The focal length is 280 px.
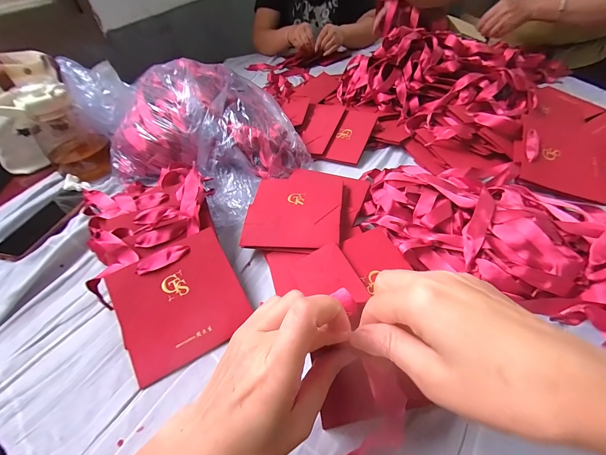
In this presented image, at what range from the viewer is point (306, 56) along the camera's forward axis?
96.1 centimetres

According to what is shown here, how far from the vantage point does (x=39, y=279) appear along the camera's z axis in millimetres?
396

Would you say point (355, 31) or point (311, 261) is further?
point (355, 31)

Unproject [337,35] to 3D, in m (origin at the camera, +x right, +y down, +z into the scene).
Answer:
(0.118, -0.656, 0.961)

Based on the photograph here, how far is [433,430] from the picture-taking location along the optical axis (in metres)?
0.256

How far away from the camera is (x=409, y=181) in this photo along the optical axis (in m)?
0.428

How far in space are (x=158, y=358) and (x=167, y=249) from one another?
0.127 m

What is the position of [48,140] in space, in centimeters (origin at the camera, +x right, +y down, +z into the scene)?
(-54.3, -18.5, 60.0)

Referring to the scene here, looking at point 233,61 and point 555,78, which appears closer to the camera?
point 555,78

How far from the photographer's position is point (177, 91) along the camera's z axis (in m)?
0.488

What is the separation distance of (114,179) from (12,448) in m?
0.431

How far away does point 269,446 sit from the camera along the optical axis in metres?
0.148

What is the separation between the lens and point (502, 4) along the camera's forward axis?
0.713 meters

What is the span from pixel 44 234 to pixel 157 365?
0.350 meters

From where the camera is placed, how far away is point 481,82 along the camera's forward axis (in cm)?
55.6

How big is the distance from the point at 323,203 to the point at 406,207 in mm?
121

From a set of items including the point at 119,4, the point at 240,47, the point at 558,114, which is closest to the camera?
the point at 558,114

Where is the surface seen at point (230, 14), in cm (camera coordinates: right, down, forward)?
(-42.8, -126.1, 166.4)

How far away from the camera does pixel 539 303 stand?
316mm

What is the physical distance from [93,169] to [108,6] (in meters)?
0.684

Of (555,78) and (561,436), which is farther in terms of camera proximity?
(555,78)

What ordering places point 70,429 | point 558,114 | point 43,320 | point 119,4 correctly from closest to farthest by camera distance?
point 70,429, point 43,320, point 558,114, point 119,4

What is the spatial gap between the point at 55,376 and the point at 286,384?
1.101 feet
